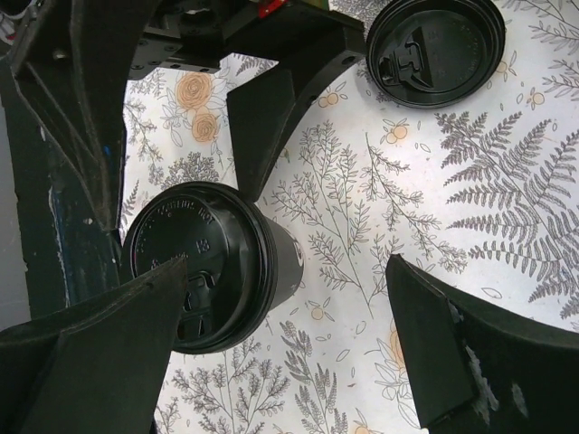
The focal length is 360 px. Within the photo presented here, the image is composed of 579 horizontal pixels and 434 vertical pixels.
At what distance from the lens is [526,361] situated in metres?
0.062

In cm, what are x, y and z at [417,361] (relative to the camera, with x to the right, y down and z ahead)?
(4.1, 4.6, 11.5)

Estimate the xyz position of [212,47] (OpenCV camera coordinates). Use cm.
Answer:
(-4.5, -10.1, 20.6)

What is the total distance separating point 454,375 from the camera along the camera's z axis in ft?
0.292

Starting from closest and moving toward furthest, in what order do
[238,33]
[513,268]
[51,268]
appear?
1. [238,33]
2. [513,268]
3. [51,268]

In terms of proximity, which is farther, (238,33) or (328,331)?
(328,331)

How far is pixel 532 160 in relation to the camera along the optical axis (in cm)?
23.4

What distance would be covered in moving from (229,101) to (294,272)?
0.415ft

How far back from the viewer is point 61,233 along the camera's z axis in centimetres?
36.8

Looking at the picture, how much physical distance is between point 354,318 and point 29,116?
0.421 metres

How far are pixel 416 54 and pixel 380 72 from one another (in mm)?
28

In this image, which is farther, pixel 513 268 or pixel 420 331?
pixel 513 268

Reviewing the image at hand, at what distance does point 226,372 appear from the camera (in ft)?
0.947

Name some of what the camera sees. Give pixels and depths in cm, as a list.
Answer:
- loose black plastic lid [434, 50]: 25.8 cm

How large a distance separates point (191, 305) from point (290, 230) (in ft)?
0.425

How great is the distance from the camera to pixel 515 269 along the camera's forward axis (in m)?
0.230

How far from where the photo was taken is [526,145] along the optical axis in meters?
0.236

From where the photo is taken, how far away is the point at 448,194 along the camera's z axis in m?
0.249
